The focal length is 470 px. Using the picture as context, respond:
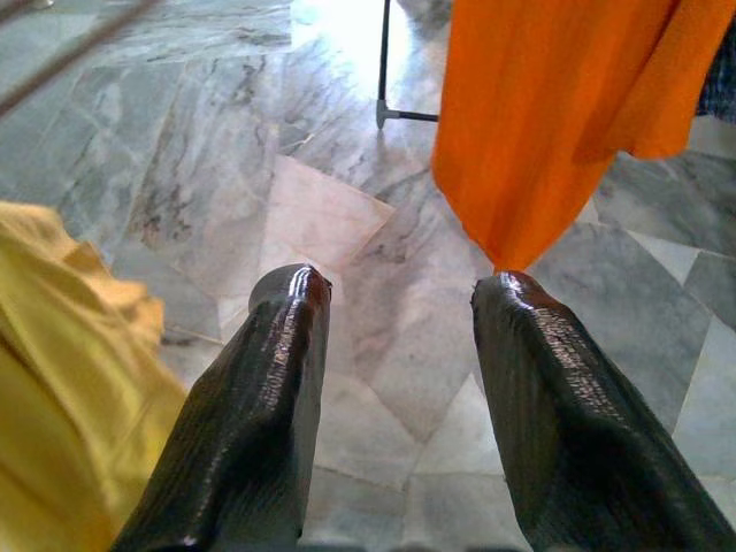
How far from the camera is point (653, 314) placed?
0.849m

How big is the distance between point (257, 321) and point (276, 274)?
0.024m

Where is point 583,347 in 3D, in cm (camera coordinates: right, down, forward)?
(3.1, 1.1, 6.7)

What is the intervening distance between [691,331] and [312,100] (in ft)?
3.279

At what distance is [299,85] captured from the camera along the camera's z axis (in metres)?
1.257

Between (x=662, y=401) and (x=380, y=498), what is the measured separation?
19.40 inches

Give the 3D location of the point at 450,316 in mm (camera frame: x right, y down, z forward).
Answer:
(152, 84, 859)

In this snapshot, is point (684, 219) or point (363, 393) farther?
point (684, 219)

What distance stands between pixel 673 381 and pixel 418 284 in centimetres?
46.7

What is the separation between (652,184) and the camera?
3.344 feet

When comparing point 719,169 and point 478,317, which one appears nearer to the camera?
point 478,317

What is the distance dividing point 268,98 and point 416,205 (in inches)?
21.09

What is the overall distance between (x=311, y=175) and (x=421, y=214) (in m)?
0.274

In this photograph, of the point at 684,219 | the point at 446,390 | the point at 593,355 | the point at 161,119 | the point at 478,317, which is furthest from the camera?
the point at 161,119

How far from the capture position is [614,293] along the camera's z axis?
874 millimetres

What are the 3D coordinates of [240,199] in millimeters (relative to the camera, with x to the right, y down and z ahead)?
(-282, -159, 1025)

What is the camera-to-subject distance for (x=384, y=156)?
3.585 ft

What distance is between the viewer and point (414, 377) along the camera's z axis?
79.9 cm

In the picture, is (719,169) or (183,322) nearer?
(183,322)

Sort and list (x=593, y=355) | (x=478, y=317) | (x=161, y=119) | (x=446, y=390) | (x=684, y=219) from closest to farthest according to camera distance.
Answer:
(x=593, y=355), (x=478, y=317), (x=446, y=390), (x=684, y=219), (x=161, y=119)

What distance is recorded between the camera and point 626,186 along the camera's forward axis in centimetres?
101.8

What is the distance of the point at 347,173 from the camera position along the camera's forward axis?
3.492 ft

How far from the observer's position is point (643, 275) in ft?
2.930
